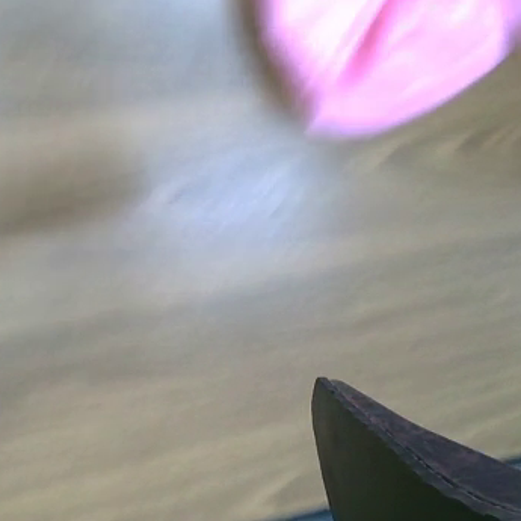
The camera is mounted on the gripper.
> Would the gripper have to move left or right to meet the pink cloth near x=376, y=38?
Right.
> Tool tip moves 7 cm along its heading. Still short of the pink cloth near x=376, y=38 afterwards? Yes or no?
Yes.
